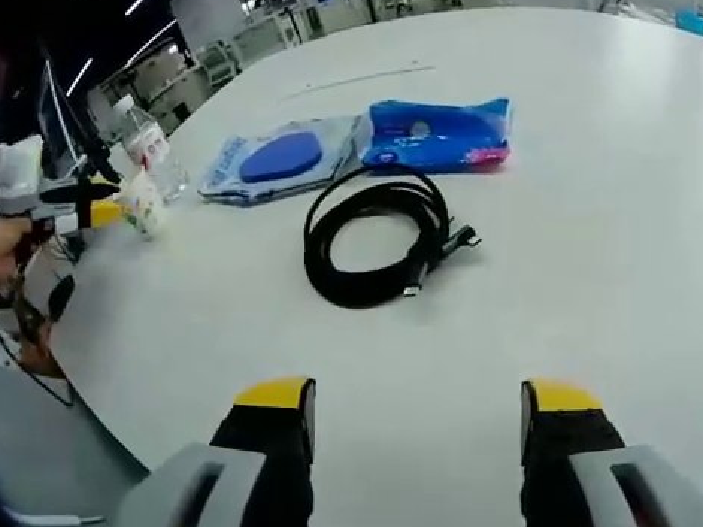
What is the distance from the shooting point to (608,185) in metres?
0.175

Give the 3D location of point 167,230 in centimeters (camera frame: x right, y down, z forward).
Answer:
(-24.8, -3.8, 36.7)

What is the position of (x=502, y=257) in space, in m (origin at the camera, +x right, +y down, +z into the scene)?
(0.093, -0.003, 0.178)

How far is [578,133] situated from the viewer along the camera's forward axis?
21.9 centimetres

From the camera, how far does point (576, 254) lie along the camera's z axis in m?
0.158

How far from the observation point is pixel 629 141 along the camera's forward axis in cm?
19.0

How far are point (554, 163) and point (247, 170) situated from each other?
32.1 centimetres

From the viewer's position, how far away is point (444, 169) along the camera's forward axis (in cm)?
24.4

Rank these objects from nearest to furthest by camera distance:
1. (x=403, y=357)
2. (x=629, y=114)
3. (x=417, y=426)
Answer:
(x=417, y=426) → (x=403, y=357) → (x=629, y=114)

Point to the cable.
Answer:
(378,238)

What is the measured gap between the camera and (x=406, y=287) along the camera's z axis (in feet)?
0.575

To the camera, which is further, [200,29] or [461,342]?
[200,29]

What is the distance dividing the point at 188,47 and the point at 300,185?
17.967 feet

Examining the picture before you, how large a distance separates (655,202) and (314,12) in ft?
16.086

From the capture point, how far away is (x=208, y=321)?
239 mm

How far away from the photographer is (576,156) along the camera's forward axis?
20.3 centimetres

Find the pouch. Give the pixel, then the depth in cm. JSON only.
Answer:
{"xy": [281, 161], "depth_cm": 32.8}

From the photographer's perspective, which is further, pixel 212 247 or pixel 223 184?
pixel 223 184

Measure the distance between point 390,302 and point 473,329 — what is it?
0.176ft
